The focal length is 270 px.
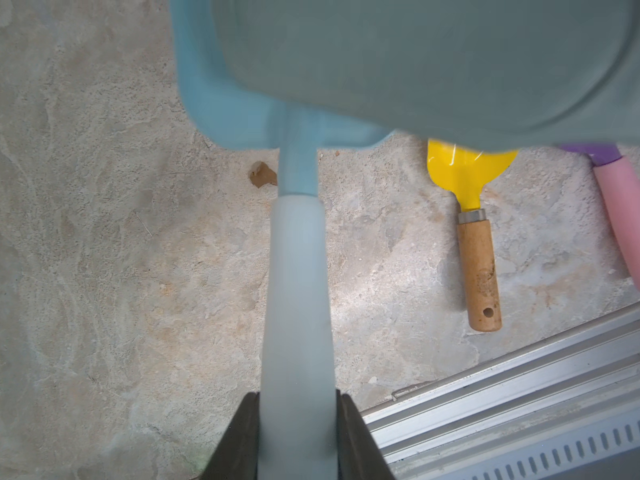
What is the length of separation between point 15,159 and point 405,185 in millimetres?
315

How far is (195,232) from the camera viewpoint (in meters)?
0.219

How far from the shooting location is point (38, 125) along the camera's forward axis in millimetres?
200

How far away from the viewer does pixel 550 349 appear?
250 mm

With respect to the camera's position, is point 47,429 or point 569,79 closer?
point 569,79

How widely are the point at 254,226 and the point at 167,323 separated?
116mm

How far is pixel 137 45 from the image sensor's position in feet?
0.640

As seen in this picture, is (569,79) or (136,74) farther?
(136,74)

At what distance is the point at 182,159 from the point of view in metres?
0.209

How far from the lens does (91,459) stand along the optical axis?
0.251 metres

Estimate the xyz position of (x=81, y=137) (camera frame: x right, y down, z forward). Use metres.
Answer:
(-0.189, -0.076, 0.203)

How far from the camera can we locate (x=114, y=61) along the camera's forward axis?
7.71 inches

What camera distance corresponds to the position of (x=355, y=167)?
0.710ft

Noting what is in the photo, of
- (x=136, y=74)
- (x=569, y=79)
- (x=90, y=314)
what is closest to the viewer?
(x=569, y=79)

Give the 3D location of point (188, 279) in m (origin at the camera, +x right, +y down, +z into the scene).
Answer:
(-0.115, 0.033, 0.225)

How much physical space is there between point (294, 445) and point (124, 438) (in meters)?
0.306

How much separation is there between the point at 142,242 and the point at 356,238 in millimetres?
181
